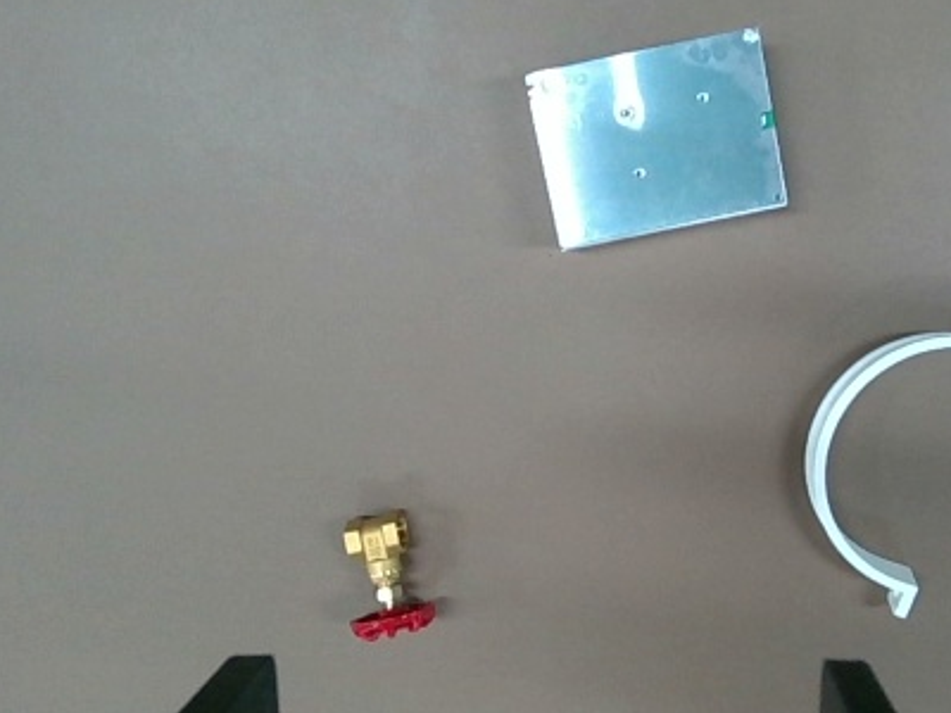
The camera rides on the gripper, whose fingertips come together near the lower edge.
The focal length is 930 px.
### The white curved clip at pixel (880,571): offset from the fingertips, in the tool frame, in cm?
right by 17.9 centimetres, then down by 10.2 centimetres, then forward by 39.6 centimetres

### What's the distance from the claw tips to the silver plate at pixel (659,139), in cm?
39.4 centimetres

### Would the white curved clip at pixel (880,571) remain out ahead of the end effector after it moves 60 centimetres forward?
no

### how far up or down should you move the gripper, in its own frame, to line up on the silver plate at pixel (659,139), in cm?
up by 15.4 centimetres

